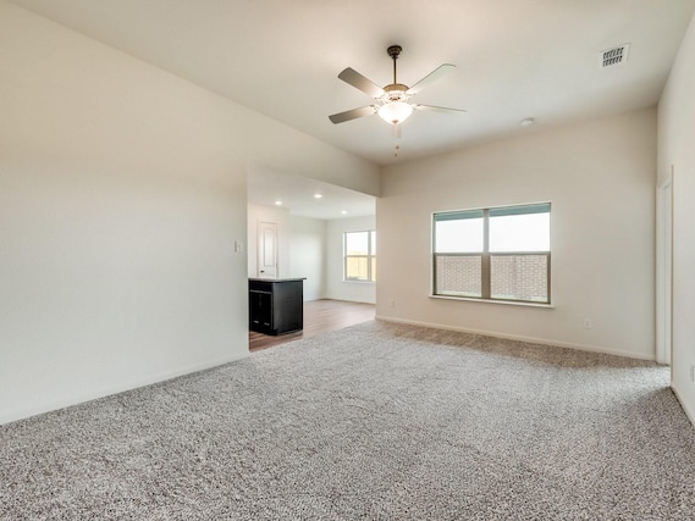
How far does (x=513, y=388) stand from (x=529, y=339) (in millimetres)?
1935

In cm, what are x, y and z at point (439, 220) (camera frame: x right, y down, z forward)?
(155, -67, 553)

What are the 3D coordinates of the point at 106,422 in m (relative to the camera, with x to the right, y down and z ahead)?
(-1.69, 1.15, 2.36)

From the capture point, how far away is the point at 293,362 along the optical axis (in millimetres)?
3702

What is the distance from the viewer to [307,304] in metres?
8.79

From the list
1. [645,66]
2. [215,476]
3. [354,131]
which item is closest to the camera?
[215,476]

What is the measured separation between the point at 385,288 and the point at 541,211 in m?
2.80

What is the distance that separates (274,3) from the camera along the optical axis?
7.42 ft

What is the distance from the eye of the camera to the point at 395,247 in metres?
5.95

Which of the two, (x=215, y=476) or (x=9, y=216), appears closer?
(x=215, y=476)

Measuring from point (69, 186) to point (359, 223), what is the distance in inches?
283

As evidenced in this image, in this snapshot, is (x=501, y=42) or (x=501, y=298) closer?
(x=501, y=42)

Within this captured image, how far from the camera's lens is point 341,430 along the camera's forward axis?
2238mm

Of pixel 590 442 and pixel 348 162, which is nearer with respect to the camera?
pixel 590 442

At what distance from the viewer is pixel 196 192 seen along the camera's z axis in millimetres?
3416

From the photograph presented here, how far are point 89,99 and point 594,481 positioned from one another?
430cm

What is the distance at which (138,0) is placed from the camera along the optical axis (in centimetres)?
228

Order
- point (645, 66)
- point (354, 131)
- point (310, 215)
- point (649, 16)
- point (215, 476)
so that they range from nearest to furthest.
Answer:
point (215, 476)
point (649, 16)
point (645, 66)
point (354, 131)
point (310, 215)

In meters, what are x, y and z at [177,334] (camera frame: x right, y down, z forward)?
(-1.68, 0.74, 3.30)

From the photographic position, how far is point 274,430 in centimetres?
224

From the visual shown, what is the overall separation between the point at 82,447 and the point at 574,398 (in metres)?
3.58

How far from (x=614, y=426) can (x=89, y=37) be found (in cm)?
493

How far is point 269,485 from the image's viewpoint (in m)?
1.70
